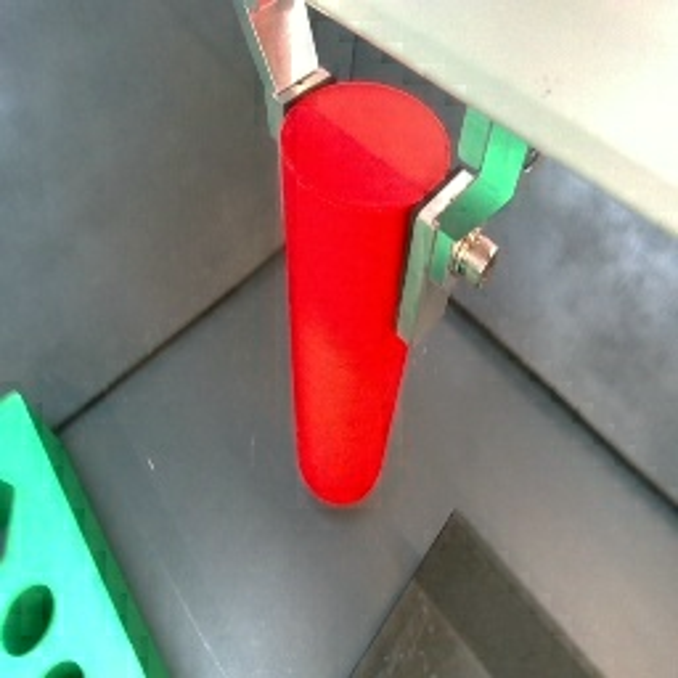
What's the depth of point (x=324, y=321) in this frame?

around 14.9cm

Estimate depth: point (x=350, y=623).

around 23.3cm

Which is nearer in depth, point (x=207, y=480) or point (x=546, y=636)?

point (x=546, y=636)

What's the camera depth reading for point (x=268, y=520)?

around 25.6cm

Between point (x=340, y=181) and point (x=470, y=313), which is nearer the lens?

point (x=340, y=181)

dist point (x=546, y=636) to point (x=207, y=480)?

around 20.1cm

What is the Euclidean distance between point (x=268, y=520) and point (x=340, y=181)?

around 18.5cm

